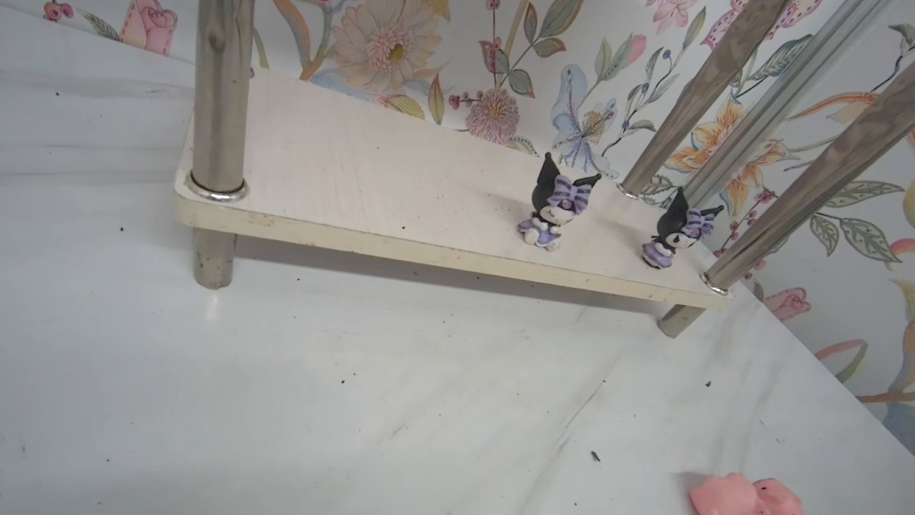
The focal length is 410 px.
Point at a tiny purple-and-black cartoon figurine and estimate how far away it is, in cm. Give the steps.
Location: (558, 194)
Edges: (540, 246), (567, 179)
Size in pixels = sqrt((567 - 540)^2 + (246 - 179)^2) = 72 px
Real size: about 5.1 cm
Distance = focal length * real size / size in pixels = 410 * 5.1 / 72 = 29.0 cm
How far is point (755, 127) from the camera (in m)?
0.725
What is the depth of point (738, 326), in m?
0.551
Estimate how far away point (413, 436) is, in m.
0.249
